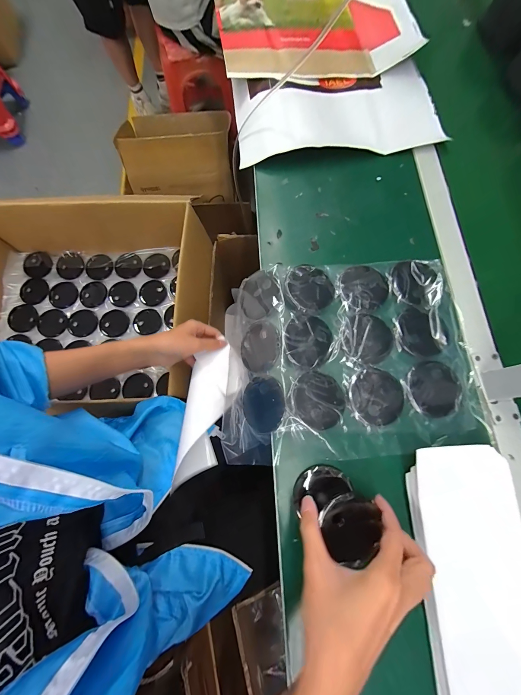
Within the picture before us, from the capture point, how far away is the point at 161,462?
1.462ft

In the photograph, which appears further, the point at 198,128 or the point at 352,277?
the point at 198,128

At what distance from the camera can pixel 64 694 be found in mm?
192

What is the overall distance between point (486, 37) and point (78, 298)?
116.9cm

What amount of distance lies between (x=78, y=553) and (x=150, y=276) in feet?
2.097

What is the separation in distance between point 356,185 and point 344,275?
19.0 centimetres

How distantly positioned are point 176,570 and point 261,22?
1059 mm

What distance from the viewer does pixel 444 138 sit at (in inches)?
18.77

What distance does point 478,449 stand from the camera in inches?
13.17

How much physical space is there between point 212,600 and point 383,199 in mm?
716

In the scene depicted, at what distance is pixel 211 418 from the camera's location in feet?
1.409

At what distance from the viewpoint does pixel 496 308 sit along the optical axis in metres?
0.851

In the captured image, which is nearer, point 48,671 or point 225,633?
point 48,671

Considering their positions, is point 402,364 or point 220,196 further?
point 220,196

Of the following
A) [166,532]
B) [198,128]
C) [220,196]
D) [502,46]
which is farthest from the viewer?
[220,196]

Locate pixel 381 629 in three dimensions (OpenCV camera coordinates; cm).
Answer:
(10.2, 23.7, 22.1)

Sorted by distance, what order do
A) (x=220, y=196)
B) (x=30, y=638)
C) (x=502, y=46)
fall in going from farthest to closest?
(x=220, y=196), (x=502, y=46), (x=30, y=638)

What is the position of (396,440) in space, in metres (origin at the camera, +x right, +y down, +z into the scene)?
(0.180, 0.123, 0.350)

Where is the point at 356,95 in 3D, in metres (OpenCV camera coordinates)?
(0.192, -0.503, 0.525)

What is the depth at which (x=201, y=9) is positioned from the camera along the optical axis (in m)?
0.863

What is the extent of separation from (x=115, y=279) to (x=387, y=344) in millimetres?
736

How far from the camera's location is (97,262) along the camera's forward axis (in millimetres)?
759

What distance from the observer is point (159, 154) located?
85.0 centimetres
